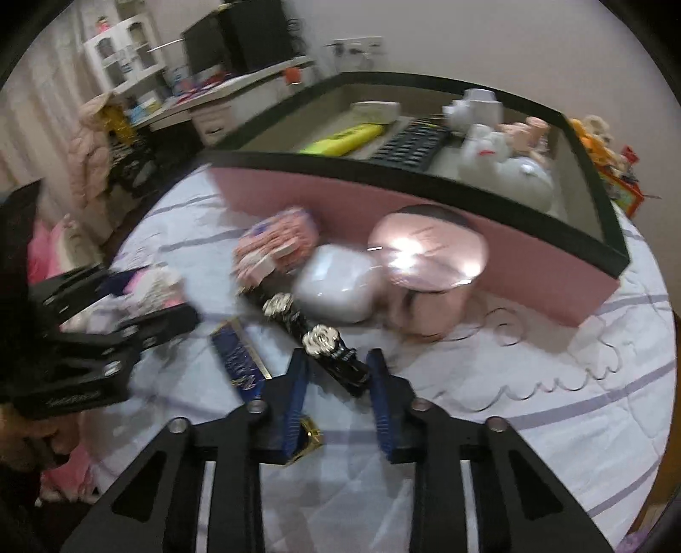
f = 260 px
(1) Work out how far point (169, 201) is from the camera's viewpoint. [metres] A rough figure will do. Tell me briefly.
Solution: About 0.25 meters.
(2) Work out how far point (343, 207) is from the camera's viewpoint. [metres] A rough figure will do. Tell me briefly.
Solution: About 0.14 meters.
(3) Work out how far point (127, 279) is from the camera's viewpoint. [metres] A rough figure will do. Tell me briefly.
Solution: About 0.15 meters.
